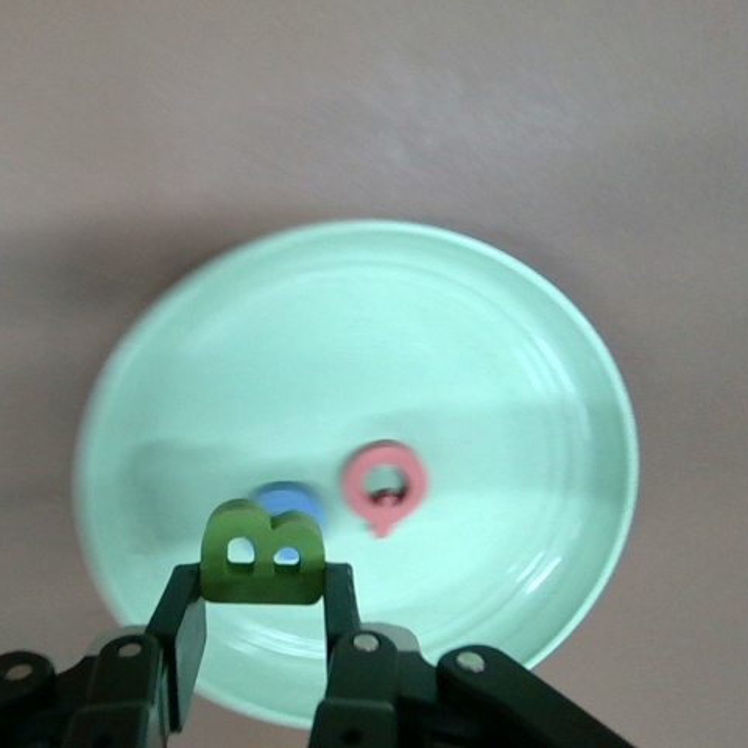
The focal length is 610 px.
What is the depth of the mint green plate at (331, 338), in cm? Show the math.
Physical size ≈ 19.1 cm
Edges: (91, 403), (636, 466)
Apparent size = √((636 − 91)² + (466 − 403)²) = 549 px
Distance = focal length × physical size ÷ apparent size = 610 × 19.1 ÷ 549 = 21.2 cm
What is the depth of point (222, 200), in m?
0.212
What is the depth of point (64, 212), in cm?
21.2
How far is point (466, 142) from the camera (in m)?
0.209
